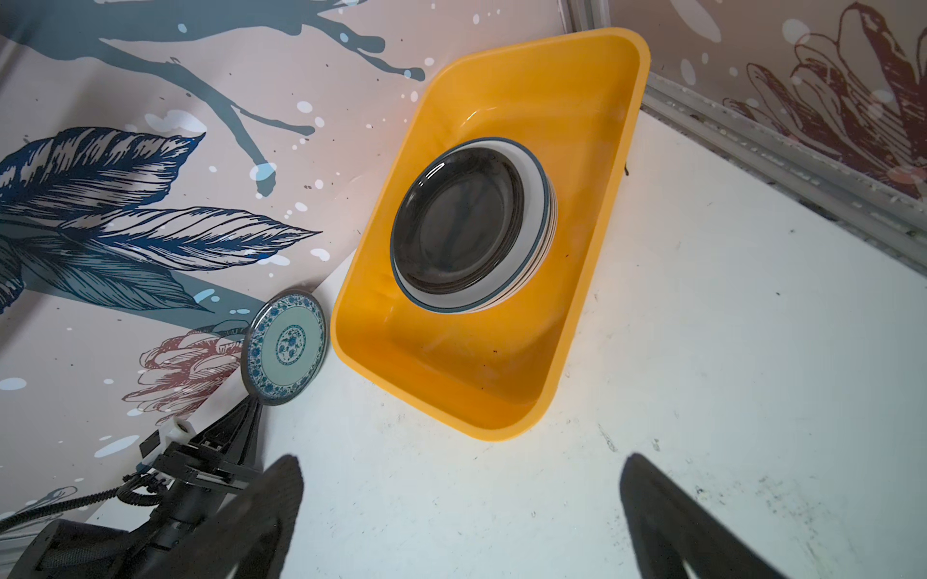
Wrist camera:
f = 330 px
<question>If someone subtracted the length of the round teal plate at 285,348 from the length of the shallow yellow-orange plastic bin at 555,93 and got a positive number, did they make an error?</question>
<answer>no</answer>
<question>Which way should the camera pan to push the round teal plate at 285,348 out of the frame as quickly as possible: right or left?</question>
<answer>right</answer>
<question>Which way should the camera pan to bring the round teal plate at 285,348 to the centre of the view, right or left?</question>
<answer>left</answer>
<question>If a lid made to fit the shallow yellow-orange plastic bin at 555,93 were put over the round teal plate at 285,348, would it be too small?</question>
<answer>no</answer>
